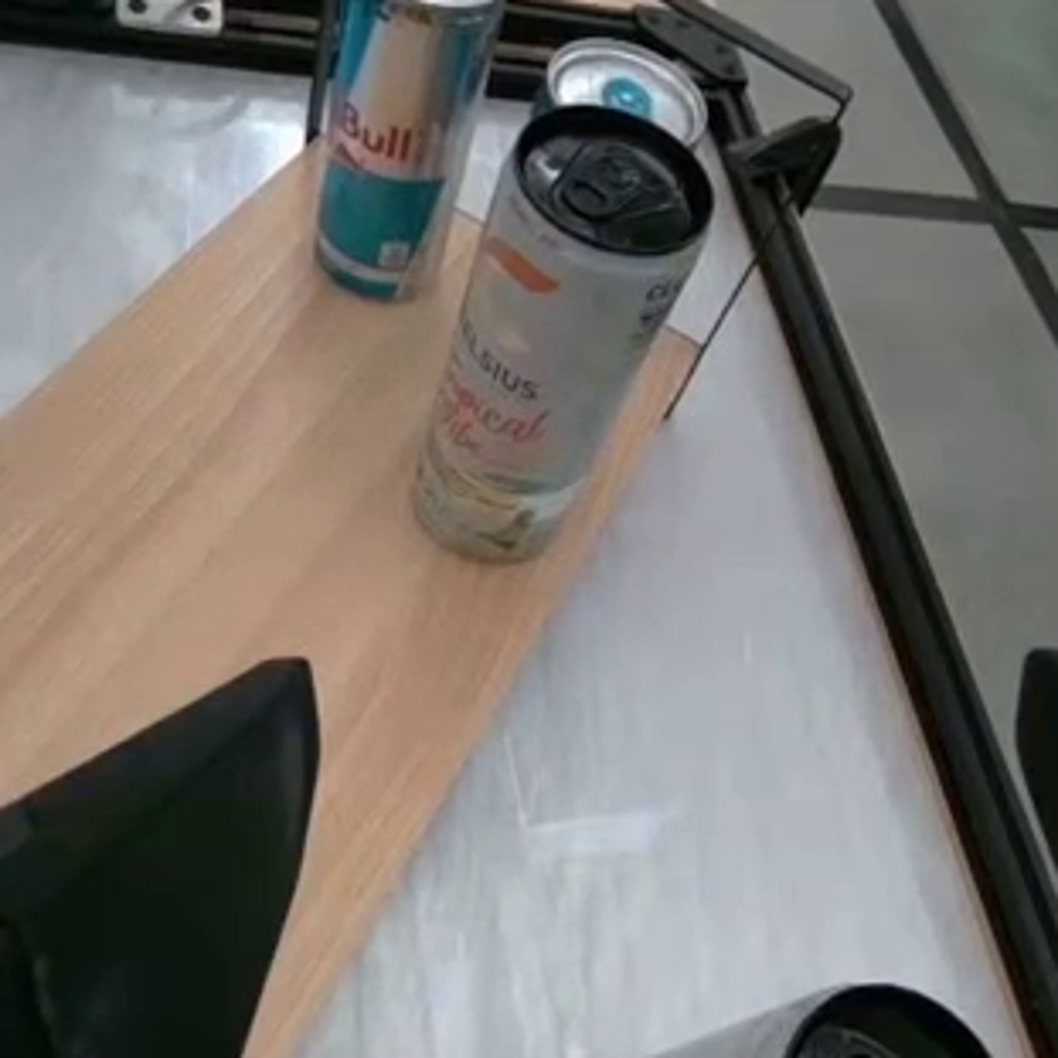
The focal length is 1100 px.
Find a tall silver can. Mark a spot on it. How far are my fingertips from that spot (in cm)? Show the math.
Where the fingertips would meet: pixel (657, 722), depth ≈ 10.9 cm
Tall silver can: pixel (600, 209), depth ≈ 28.3 cm
Forward = object depth - fingertip depth = 28.3 - 10.9 = 17.4 cm
Right of the fingertips ≈ 0.2 cm
Down from the fingertips ≈ -10.3 cm
Distance = √(forward² + right² + down²) = √(17.4² + 0.2² + (-10.3)²) = 20.2 cm
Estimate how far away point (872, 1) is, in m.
2.77
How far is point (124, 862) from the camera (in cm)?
7.0
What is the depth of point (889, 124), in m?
2.49
